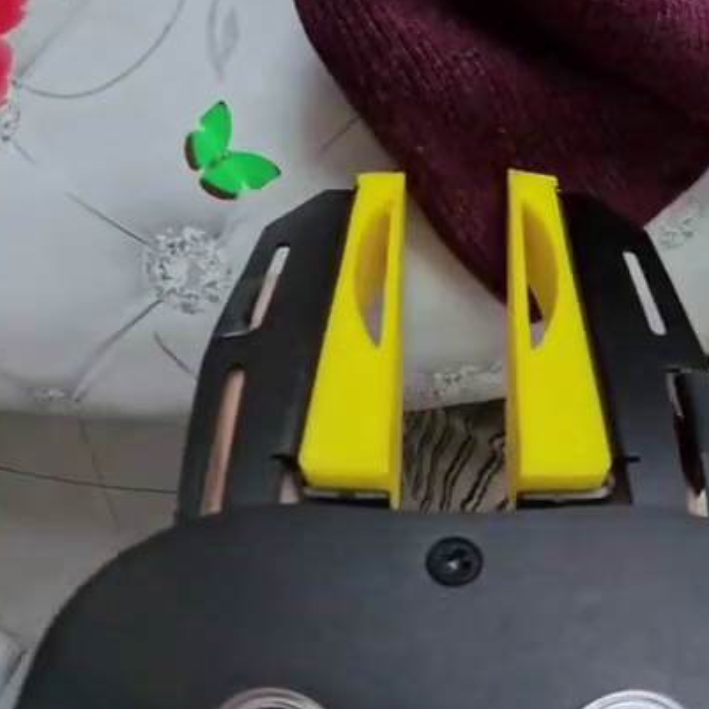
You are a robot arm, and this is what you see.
In terms of distance to the camera, which is greater: the spot at pixel <464, 589> or the spot at pixel <340, 117>?
[A] the spot at pixel <340, 117> [B] the spot at pixel <464, 589>
[A] the spot at pixel <340, 117>
How far is the spot at pixel <250, 129> from me, looking through this camera?
[A] 183 mm [B] 355 mm [C] 49 mm [D] 94 mm
[A] 183 mm
How distant is the spot at pixel <250, 129> from the spot at pixel <464, 589>?
[A] 114 mm [B] 281 mm [C] 179 mm [D] 440 mm
[C] 179 mm
How much distance separates the camera from the spot at pixel <266, 117>?
[A] 46 mm [B] 91 mm [C] 181 mm
[C] 181 mm
Which is nearer to the camera, would you say: the spot at pixel <179, 414> or the spot at pixel <319, 172>?
[A] the spot at pixel <319, 172> [B] the spot at pixel <179, 414>
[A] the spot at pixel <319, 172>
How far would I have to move to get from the spot at pixel <319, 172> to the spot at pixel <266, 117> in a straight line?
[A] 19 mm [B] 31 mm
[B] 31 mm
